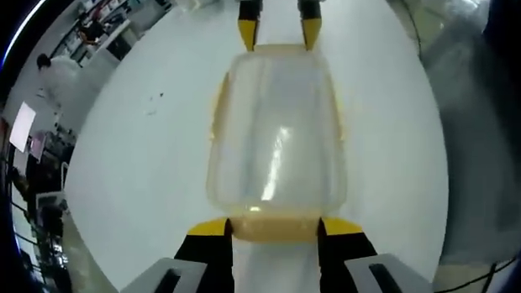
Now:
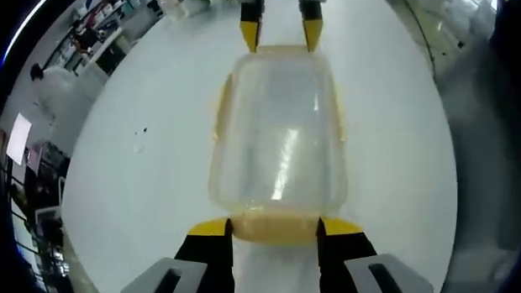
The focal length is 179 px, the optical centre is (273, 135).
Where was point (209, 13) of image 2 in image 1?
[218, 5]
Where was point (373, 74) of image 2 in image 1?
[361, 50]
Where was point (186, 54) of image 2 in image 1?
[199, 36]
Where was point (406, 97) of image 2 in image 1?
[390, 68]
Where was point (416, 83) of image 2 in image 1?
[400, 59]
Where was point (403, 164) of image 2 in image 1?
[388, 116]
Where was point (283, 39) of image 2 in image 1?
[286, 24]
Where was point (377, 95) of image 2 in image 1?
[364, 65]
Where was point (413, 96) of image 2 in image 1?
[397, 67]
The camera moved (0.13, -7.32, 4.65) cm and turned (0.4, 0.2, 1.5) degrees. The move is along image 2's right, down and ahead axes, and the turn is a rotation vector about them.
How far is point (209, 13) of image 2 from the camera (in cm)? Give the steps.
Match in image 1: (218, 5)
Lens distortion: too large to triangulate
Estimated depth ≈ 54.3 cm
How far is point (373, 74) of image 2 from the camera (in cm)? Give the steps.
Match in image 1: (361, 50)
Lens distortion: too large to triangulate
Estimated depth ≈ 27.0 cm
